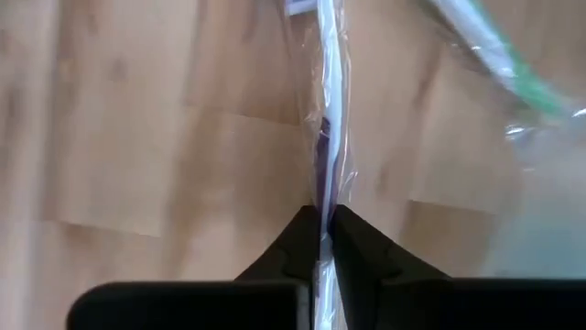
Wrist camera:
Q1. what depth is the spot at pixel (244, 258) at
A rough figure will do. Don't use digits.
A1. eleven centimetres

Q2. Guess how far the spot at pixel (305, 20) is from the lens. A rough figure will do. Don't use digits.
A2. ten centimetres

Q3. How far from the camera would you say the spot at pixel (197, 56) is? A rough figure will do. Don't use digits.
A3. ten centimetres

